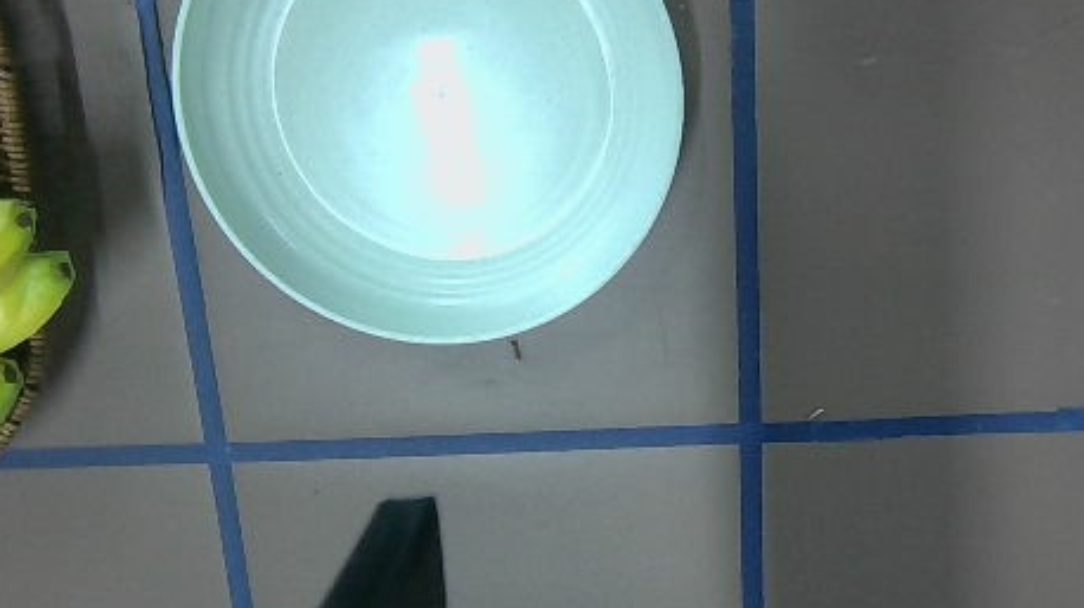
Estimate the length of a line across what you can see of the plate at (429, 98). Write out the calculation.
Actual size ≈ 19.5 cm
Opposite edges: (173, 88), (680, 88)
Size in the image = 680 - 173 = 507 px
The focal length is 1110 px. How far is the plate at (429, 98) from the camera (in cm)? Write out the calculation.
Depth = focal length × actual size / size in the image = 1110 × 19.5 / 507 = 42.7 cm
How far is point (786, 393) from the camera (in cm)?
48.9
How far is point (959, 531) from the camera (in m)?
0.508
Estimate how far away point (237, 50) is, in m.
0.431
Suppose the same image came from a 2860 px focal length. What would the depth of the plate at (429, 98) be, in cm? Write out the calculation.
Depth = focal length × actual size / size in the image = 2860 × 19.5 / 507 = 110.0 cm
